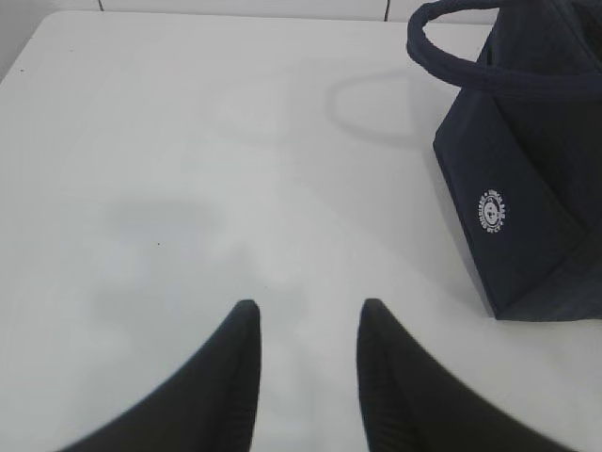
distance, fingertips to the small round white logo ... 0.195 meters
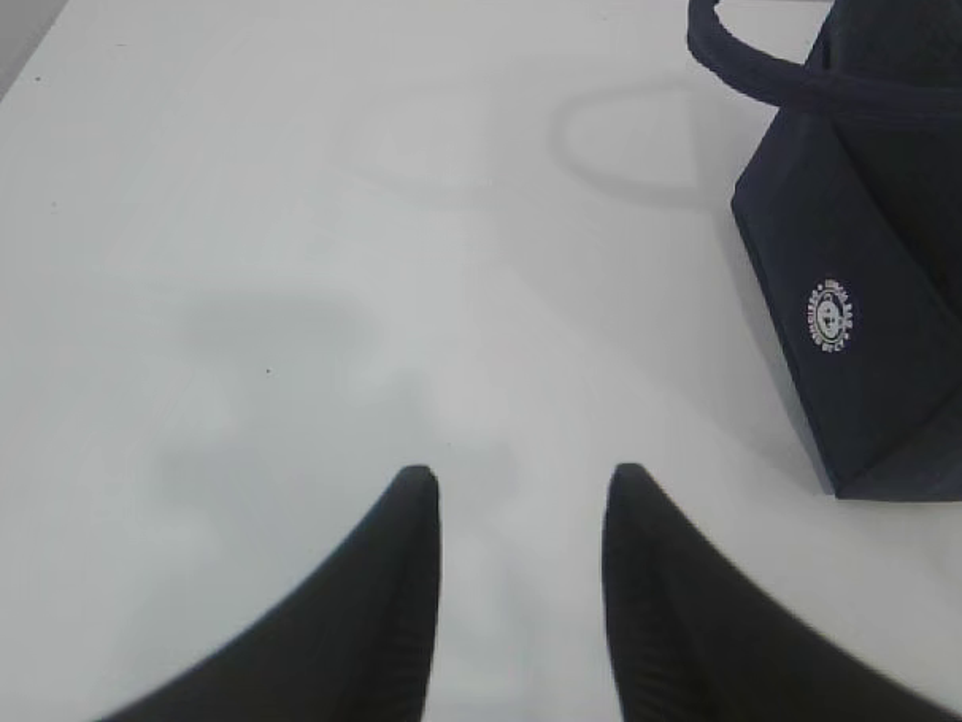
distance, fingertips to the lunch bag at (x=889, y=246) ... 0.177 meters
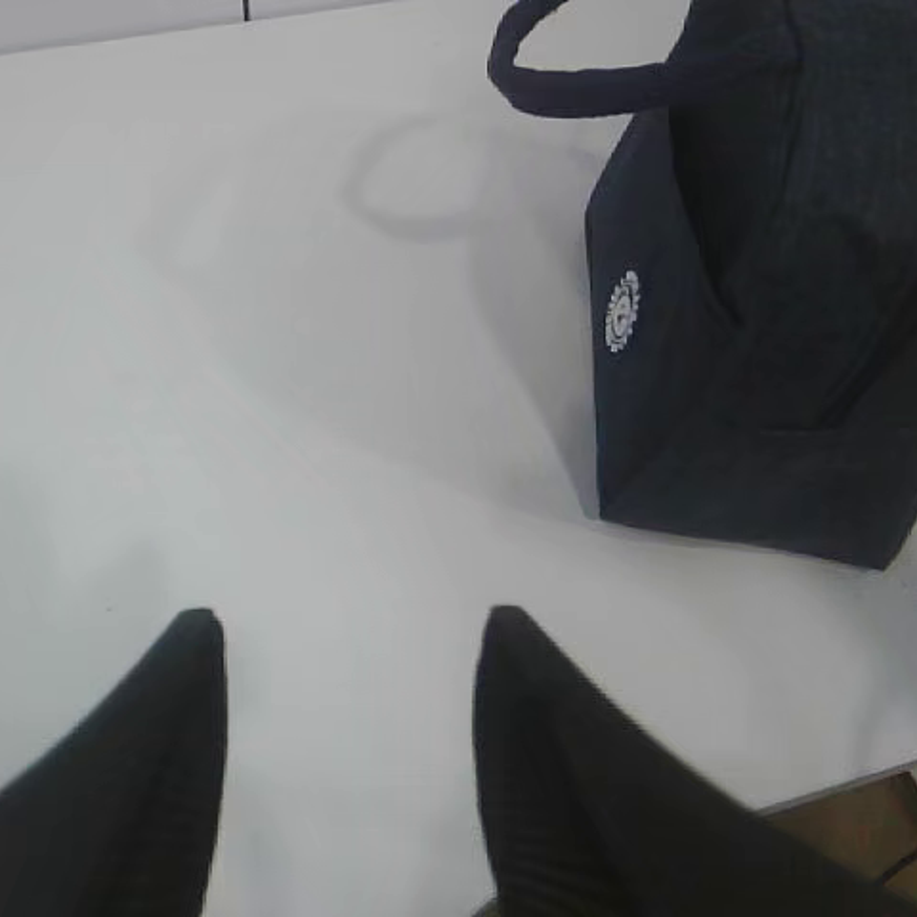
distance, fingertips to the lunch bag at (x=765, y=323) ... 0.200 meters
